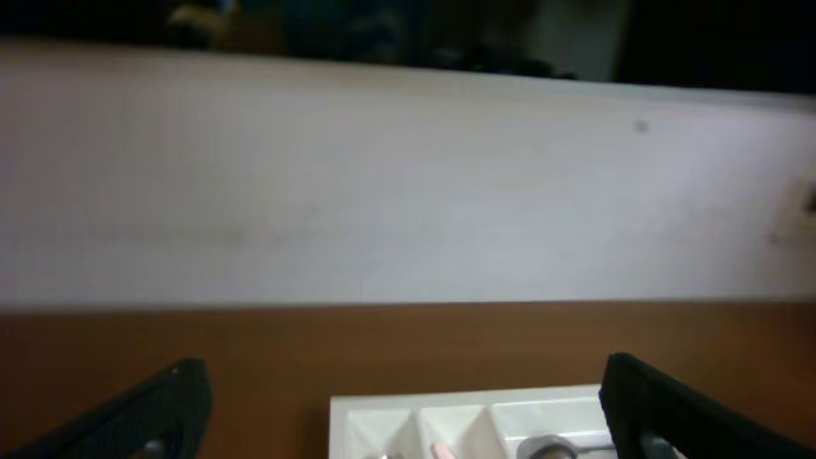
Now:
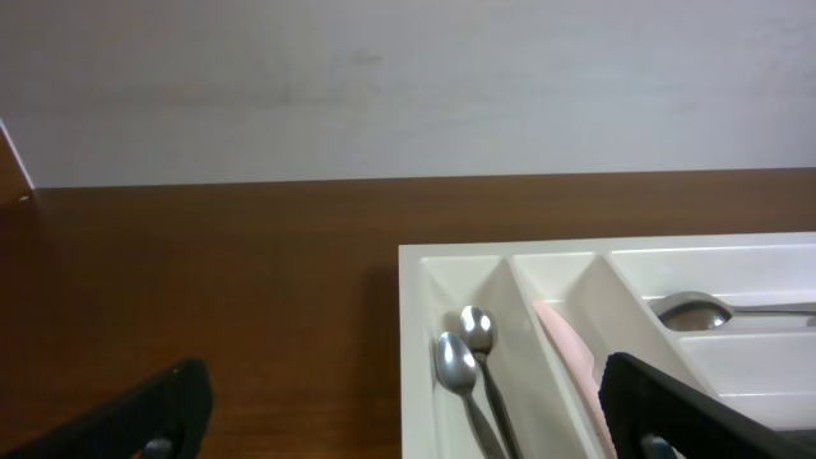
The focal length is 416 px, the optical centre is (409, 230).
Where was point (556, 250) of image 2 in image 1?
[454, 403]
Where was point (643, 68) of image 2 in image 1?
[533, 226]
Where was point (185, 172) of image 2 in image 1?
[135, 294]
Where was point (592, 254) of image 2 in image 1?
[480, 407]
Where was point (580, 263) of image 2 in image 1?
[472, 413]
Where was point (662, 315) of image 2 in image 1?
[530, 456]
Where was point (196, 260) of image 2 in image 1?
hidden
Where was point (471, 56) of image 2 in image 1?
[399, 212]
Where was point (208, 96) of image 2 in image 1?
[166, 231]
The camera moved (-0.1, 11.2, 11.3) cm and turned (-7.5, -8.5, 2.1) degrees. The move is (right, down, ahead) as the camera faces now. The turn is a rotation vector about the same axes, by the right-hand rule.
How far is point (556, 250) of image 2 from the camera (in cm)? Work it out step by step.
In image 1: (454, 403)
Lens distortion: small
Corrected for the turn = (454, 403) rotated by (7.5, 8.5, -2.1) degrees = (520, 343)
Parallax in y = 343 − 250 = 93 px
Pixels from centre = 343 − 230 = 113 px
Depth = (focal length × move down − pixels from centre × move ahead) ÷ parallax = (416 × 11.2 − 113 × 11.3) ÷ 93 = (4659.2 − 1276.9) ÷ 93 = 3382.3 ÷ 93 = 36.4 cm
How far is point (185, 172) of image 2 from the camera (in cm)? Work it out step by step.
In image 1: (135, 294)
Lens distortion: small
Corrected for the turn = (135, 294) rotated by (7.5, 8.5, -2.1) degrees = (220, 244)
Parallax in y = 244 − 172 = 72 px
Pixels from centre = 244 − 230 = 14 px
Depth = (focal length × move down − pixels from centre × move ahead) ÷ parallax = (416 × 11.2 − 14 × 11.3) ÷ 72 = (4659.2 − 158.2) ÷ 72 = 4501 ÷ 72 = 62.5 cm
